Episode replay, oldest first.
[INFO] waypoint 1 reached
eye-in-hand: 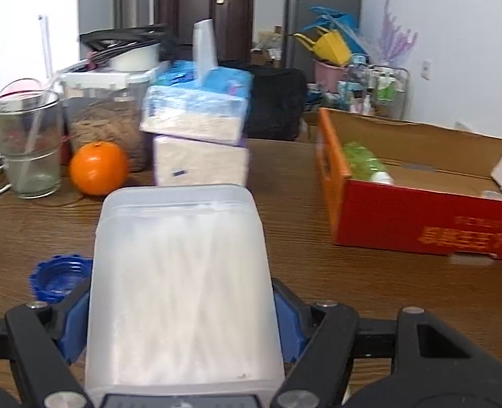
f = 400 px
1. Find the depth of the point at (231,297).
Approximately 11.8 cm.
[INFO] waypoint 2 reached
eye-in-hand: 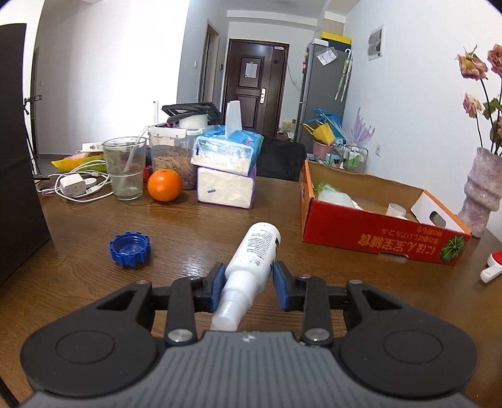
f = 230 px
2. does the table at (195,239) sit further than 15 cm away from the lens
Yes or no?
yes
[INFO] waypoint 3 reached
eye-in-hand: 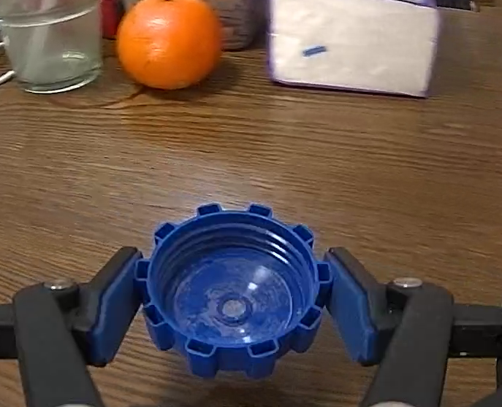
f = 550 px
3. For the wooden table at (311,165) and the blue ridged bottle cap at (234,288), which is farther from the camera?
The wooden table is deeper.
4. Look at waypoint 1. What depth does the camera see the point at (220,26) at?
It's about 431.3 cm away.
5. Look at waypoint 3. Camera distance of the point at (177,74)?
30.8 cm.
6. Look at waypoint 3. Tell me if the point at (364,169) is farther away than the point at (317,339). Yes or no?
yes
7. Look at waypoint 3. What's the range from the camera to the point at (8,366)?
I'd say 17.4 cm.
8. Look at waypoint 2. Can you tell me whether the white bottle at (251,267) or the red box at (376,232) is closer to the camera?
The white bottle is in front.
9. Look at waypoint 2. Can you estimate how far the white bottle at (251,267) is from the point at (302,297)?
Around 4.4 cm.
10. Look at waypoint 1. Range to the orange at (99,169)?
Roughly 39.0 cm.
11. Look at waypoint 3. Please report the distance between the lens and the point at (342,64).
Looks like 31.3 cm.
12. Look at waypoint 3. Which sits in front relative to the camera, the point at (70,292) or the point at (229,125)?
The point at (70,292) is closer to the camera.
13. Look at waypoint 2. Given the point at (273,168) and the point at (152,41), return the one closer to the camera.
It looks like the point at (273,168) is nearer.
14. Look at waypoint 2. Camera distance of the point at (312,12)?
Looks like 285.6 cm.
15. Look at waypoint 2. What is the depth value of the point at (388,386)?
About 3.5 cm.
